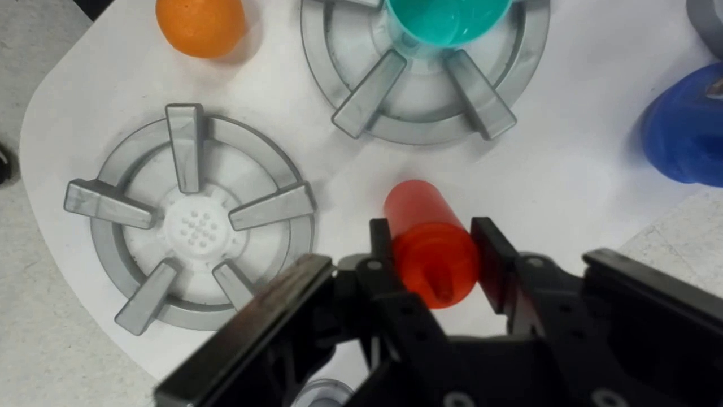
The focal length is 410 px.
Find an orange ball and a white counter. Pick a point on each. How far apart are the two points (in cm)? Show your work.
Orange ball: pixel (200, 25), depth ≈ 20.0 cm
White counter: pixel (565, 210), depth ≈ 24.6 cm
Gap in the image plane ≈ 21.8 cm
Depth gap = 24.6 − 20.0 = 4.6 cm
Total distance = √(gap in the image plane² + depth gap²) = √(21.8² + 4.6²) = 22.3 cm
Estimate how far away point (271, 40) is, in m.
0.23
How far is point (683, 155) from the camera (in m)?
0.20
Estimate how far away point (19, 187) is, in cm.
72.2
